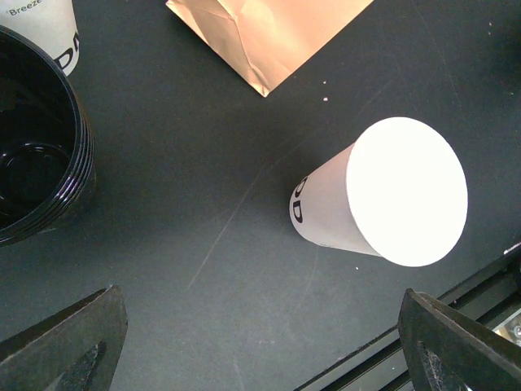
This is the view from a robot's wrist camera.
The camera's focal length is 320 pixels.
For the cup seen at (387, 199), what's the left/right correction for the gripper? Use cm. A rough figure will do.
Right by 7 centimeters.

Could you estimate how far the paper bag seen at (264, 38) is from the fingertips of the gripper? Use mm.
Roughly 194 millimeters.

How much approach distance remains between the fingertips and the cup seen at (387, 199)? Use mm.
Roughly 93 millimeters.

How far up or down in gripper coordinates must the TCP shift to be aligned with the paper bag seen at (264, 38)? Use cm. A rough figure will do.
Up by 8 centimeters.

